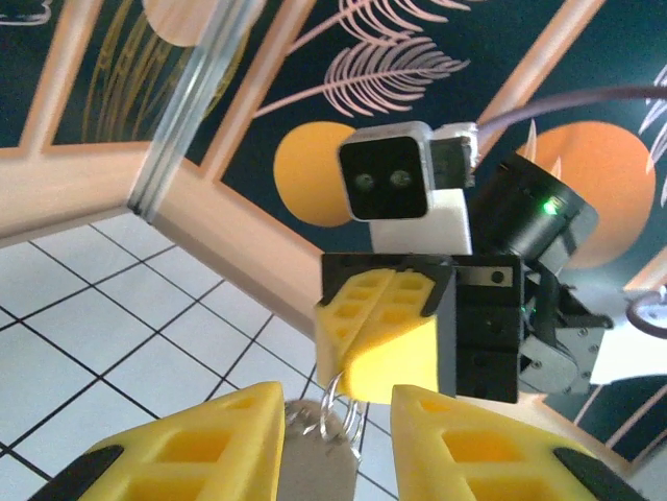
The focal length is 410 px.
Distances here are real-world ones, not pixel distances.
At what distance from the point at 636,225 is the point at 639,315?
17.26 inches

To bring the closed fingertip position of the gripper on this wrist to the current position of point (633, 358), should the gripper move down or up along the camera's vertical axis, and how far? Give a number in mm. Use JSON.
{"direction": "down", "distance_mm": 39}

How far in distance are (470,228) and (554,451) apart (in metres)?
0.21

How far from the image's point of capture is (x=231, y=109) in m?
0.70

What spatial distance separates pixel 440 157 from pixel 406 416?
140mm

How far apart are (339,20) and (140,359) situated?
1.812ft

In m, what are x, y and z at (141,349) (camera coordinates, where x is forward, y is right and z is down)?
(0.473, -0.220, 0.111)

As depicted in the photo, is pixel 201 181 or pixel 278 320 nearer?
pixel 278 320

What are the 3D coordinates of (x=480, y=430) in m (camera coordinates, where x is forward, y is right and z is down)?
(0.072, 0.026, 0.031)

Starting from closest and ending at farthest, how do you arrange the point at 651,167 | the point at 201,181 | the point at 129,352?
the point at 129,352 → the point at 651,167 → the point at 201,181

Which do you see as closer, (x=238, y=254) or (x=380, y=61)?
(x=380, y=61)

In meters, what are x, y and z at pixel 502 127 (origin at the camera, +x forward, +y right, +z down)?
(0.626, 0.262, -0.191)

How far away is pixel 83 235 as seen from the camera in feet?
1.89

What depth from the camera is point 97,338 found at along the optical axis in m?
0.45

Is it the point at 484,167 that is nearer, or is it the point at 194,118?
the point at 484,167

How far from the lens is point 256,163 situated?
716mm

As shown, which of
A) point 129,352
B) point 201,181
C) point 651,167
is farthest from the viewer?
point 201,181

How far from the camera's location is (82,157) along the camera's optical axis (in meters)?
0.56

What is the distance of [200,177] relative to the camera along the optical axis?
0.74m

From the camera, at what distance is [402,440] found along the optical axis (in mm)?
81

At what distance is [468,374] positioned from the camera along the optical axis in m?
0.20

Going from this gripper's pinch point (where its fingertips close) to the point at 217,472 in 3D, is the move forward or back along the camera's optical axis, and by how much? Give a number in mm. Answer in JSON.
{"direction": "back", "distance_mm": 35}

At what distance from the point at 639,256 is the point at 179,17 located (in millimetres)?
773

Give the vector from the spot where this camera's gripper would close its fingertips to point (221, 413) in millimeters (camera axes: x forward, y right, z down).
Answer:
(-19, -22, -5)

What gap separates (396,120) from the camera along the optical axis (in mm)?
654

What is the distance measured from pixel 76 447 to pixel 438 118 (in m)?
0.61

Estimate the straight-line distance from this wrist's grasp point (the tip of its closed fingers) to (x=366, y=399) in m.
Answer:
0.05
